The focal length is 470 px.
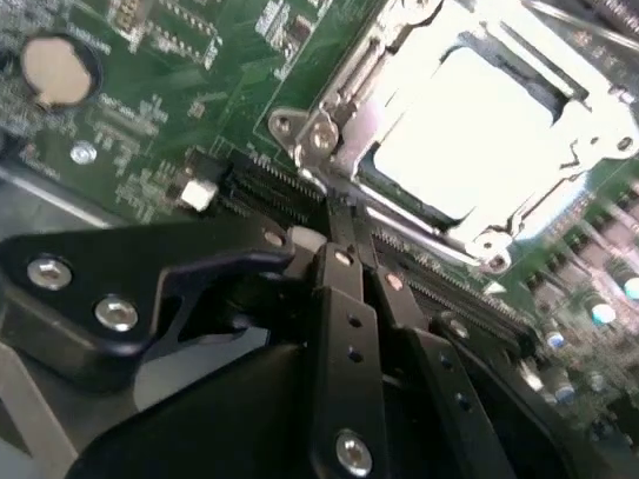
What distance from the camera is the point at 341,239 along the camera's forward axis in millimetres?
134

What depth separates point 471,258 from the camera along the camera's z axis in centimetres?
17.2

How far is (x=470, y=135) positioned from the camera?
0.143m

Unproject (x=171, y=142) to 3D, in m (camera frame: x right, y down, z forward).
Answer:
(-0.049, -0.032, 0.155)

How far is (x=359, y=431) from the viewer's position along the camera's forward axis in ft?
0.215

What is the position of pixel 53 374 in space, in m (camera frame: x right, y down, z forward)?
(-0.038, 0.020, 0.065)

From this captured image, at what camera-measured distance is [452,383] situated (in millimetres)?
88

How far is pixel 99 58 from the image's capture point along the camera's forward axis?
14.1 cm

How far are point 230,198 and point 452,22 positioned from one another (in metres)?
0.085

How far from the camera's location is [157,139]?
154mm

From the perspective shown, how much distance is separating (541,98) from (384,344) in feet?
0.299

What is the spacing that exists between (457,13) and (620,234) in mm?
99

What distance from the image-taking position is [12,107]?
0.490ft

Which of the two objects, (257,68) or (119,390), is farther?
(257,68)

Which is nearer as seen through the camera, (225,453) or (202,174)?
(225,453)

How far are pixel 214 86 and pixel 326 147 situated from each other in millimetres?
39

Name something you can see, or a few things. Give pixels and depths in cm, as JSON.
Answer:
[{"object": "silver cpu cover", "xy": [339, 101], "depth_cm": 14.1}, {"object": "coin battery", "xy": [57, 67], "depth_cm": 13.8}]

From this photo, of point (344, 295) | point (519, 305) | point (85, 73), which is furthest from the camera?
point (519, 305)
